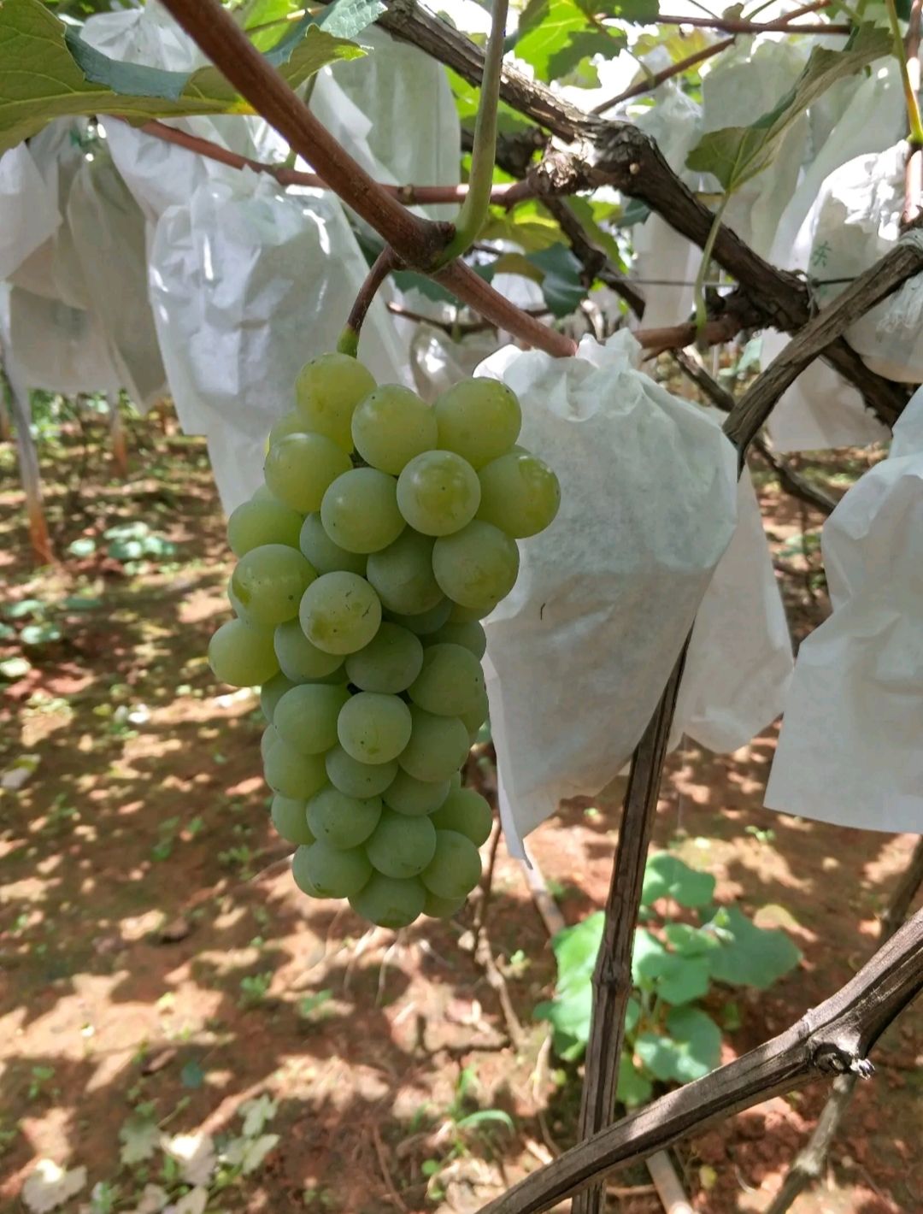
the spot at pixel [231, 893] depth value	148.1 centimeters
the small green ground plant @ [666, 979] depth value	113.1 centimeters
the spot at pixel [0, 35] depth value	36.9 centimeters
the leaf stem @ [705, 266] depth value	50.6 centimeters
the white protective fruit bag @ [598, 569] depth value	44.8 centimeters
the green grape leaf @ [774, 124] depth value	51.6 centimeters
